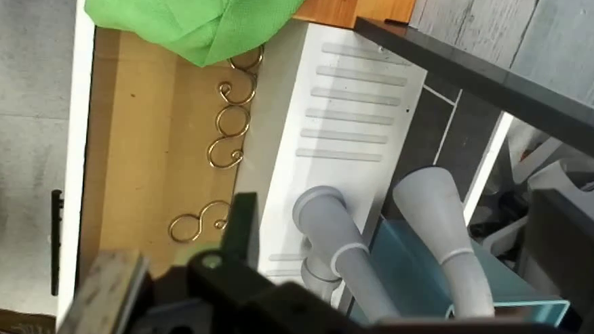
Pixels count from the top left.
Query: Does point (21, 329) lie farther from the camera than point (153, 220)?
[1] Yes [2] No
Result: 1
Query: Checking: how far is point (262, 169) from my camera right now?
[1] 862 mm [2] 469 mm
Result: 2
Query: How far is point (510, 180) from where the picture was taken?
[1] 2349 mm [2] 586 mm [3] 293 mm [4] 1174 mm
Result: 4
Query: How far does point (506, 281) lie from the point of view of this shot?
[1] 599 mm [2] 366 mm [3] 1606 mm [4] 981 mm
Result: 2
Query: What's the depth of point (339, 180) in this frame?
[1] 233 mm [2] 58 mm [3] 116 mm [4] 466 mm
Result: 4
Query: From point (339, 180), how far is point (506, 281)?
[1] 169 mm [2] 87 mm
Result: 1
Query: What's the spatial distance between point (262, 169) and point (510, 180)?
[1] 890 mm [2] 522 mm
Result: 1
